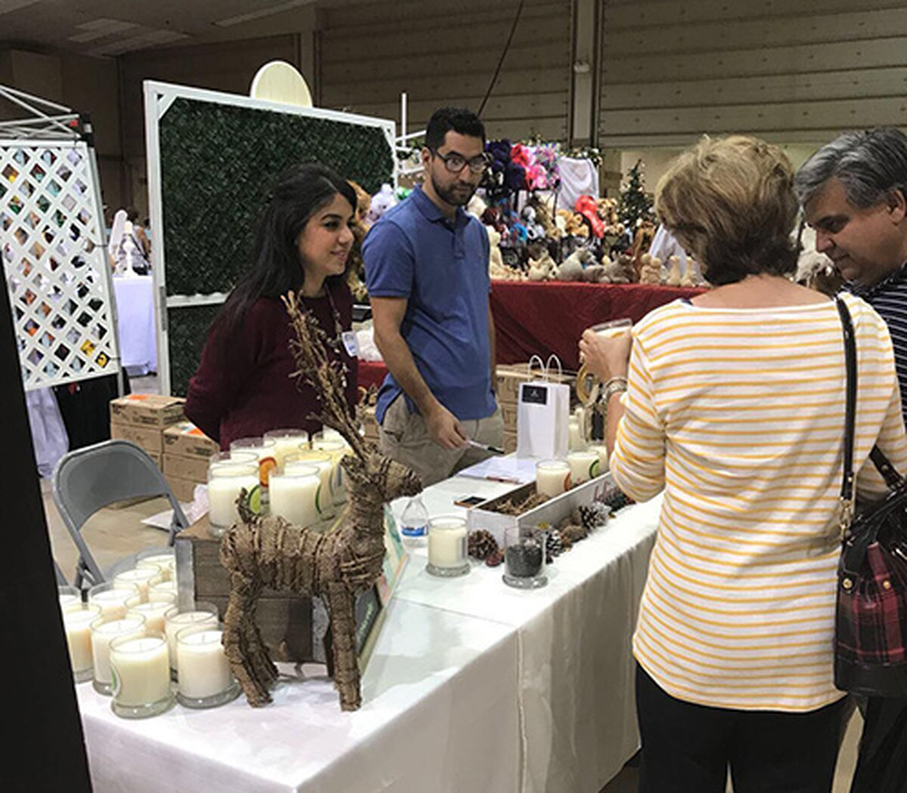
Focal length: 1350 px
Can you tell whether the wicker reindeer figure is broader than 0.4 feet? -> yes
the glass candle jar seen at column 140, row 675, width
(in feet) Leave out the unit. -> 0.3
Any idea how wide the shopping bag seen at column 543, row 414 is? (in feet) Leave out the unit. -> 0.4
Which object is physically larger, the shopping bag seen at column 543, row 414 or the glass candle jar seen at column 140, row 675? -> shopping bag
